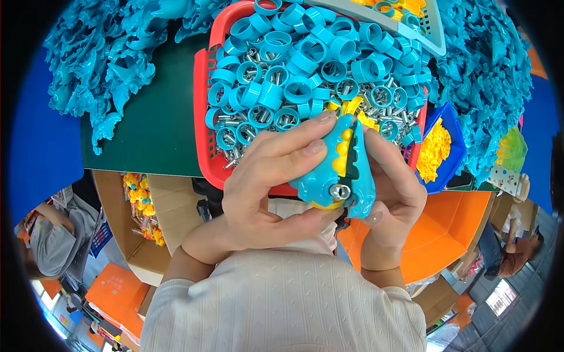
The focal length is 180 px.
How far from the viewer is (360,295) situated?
0.568ft

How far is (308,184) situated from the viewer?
0.350 ft

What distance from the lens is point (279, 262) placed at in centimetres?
20.4

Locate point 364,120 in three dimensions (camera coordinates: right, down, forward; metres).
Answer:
(0.085, -0.063, 0.184)

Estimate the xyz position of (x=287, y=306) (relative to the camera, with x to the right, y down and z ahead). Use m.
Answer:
(0.000, 0.132, 0.152)

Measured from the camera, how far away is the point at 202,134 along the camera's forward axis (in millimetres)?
175

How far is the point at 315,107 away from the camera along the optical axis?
166 millimetres

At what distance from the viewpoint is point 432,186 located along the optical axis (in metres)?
0.26

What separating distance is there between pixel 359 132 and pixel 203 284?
0.21 m

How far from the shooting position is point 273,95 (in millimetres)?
155

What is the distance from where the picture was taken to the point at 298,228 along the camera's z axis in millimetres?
128

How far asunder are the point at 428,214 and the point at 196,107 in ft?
3.92

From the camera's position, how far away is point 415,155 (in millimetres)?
213

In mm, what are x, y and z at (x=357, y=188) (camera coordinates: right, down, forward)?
(39, 6, 96)

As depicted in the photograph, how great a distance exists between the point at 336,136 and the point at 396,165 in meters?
0.05

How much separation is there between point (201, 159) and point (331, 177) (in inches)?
6.00
